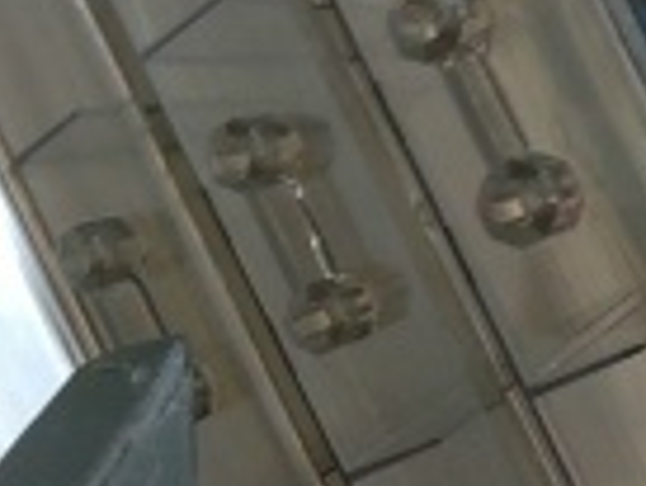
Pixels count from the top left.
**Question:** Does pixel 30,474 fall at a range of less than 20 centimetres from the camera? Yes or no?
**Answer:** yes

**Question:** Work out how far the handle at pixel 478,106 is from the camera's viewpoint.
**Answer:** around 12.9 centimetres

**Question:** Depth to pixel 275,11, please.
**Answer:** around 14.8 centimetres

